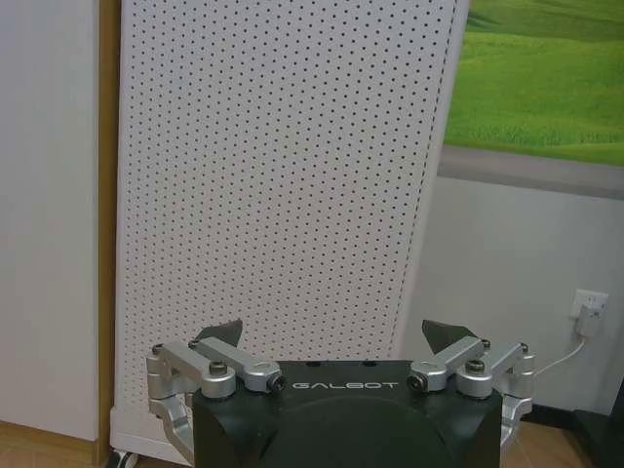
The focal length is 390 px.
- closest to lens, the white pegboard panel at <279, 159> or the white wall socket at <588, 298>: white pegboard panel
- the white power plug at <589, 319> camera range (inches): 40.7
